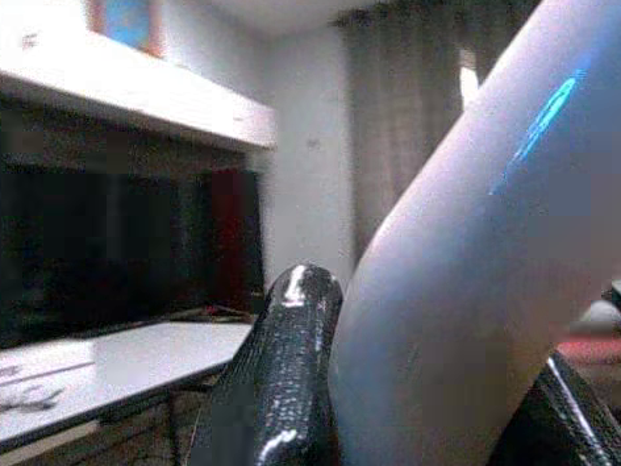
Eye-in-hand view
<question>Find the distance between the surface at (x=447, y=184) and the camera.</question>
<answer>5.9 centimetres.</answer>
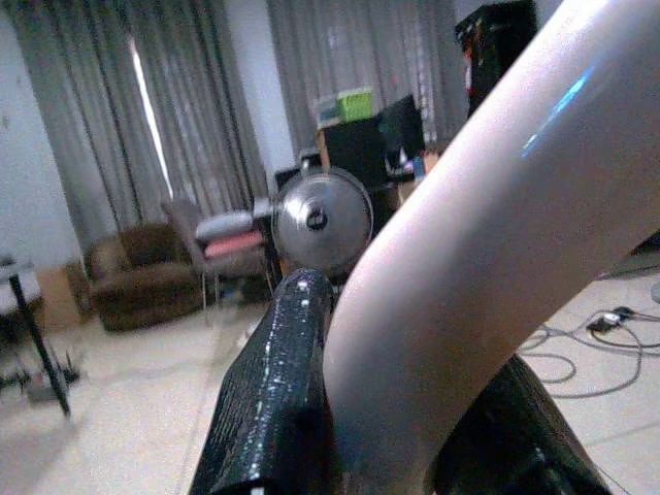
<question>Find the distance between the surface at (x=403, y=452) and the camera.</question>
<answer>6.1 centimetres.</answer>
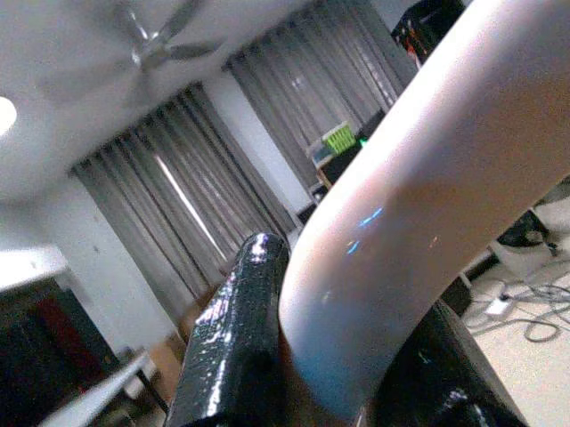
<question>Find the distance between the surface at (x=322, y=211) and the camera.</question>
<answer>6.4 centimetres.</answer>
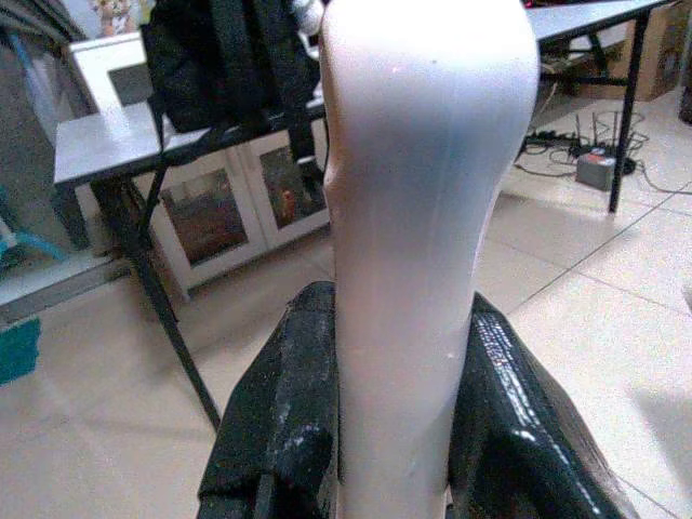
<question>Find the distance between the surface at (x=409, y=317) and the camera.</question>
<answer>6.0 centimetres.</answer>
